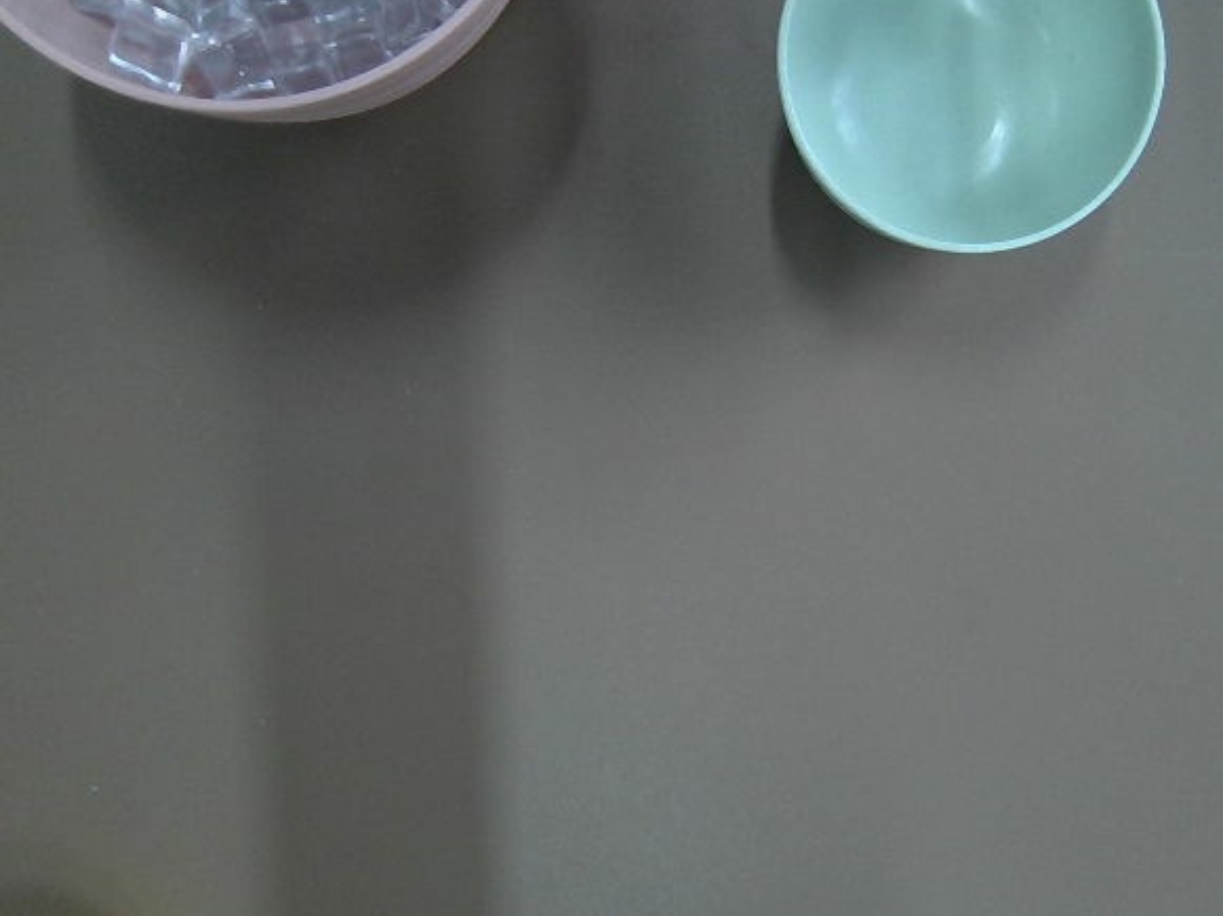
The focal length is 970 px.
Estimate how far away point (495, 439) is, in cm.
38.9
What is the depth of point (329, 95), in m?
0.29
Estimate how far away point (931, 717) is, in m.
0.40
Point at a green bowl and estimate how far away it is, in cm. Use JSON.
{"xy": [971, 68], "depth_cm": 38.7}
